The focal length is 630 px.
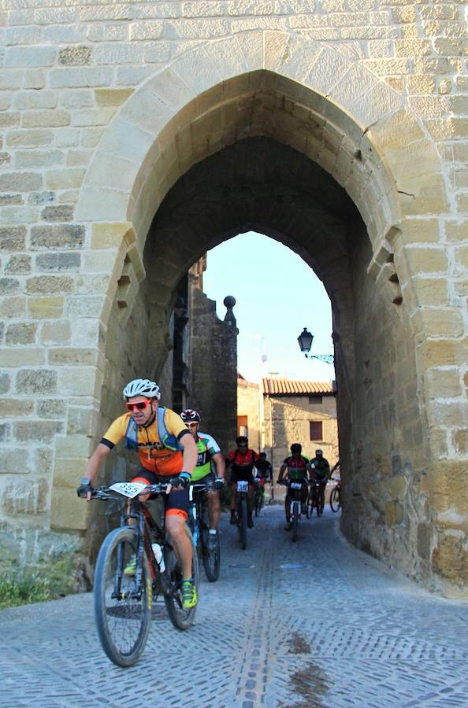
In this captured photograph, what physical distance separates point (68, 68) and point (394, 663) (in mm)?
5493

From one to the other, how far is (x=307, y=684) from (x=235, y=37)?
5400 millimetres

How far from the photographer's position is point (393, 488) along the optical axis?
20.8ft

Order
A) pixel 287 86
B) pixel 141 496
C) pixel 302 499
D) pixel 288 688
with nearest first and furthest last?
pixel 288 688 → pixel 141 496 → pixel 287 86 → pixel 302 499

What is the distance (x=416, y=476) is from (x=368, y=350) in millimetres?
2524

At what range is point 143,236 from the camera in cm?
625

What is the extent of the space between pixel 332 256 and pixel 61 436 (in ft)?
18.4

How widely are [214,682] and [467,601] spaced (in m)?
2.53

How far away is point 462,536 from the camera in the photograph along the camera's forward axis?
185 inches

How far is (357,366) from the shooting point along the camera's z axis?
8.52 metres

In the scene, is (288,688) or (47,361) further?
(47,361)

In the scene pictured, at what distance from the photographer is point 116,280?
5.40m

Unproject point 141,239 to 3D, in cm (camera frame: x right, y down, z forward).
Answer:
(-90, -111, 613)

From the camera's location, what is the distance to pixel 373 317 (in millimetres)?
7488

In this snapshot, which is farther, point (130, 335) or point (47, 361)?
point (130, 335)

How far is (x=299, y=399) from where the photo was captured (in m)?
34.6

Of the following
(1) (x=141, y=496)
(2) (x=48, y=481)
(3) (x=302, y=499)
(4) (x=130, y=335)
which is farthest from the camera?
(3) (x=302, y=499)

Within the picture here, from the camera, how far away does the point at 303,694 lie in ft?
8.54

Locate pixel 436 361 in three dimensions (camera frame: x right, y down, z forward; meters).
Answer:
(1.62, 0.06, 5.07)

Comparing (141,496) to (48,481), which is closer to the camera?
(141,496)

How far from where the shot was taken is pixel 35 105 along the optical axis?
5.77m

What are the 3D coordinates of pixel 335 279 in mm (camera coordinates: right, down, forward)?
(1478, -1087, 9250)

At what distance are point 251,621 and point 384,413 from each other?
11.2 feet
